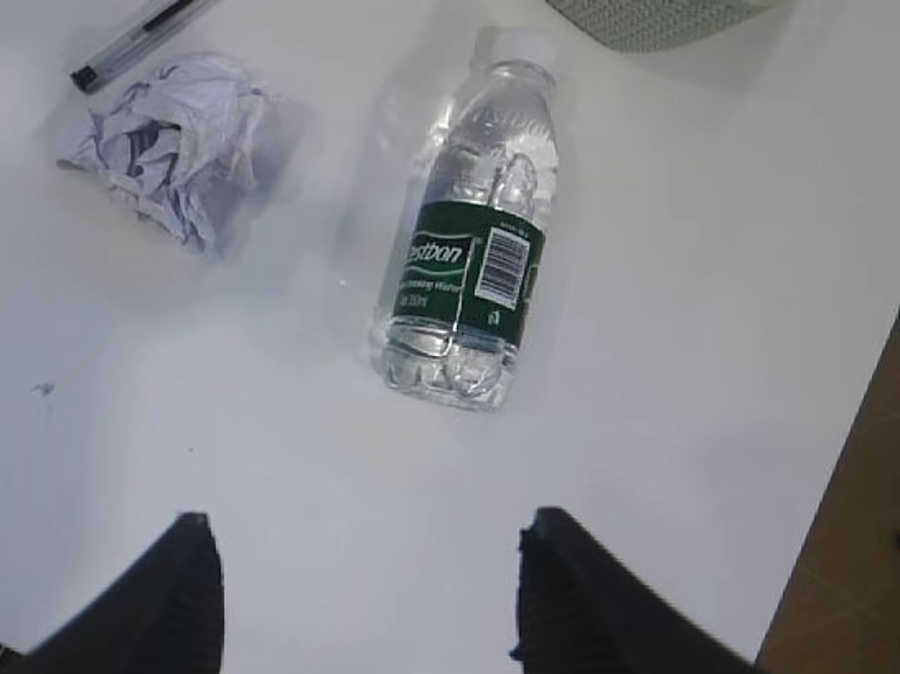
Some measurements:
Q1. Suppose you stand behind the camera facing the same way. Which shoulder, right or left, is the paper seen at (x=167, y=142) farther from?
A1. Right

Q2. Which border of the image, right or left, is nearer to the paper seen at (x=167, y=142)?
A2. Left

